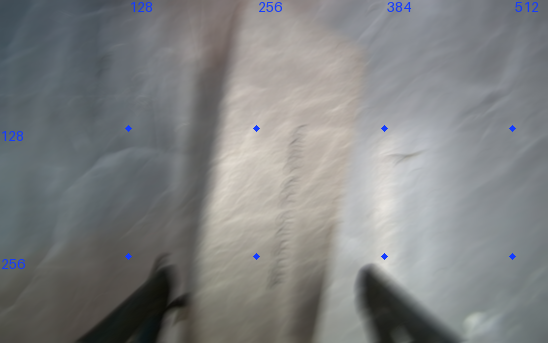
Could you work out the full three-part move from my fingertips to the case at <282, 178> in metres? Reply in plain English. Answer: 0.006 metres right, 0.046 metres up and 0.012 metres forward in the gripper frame.
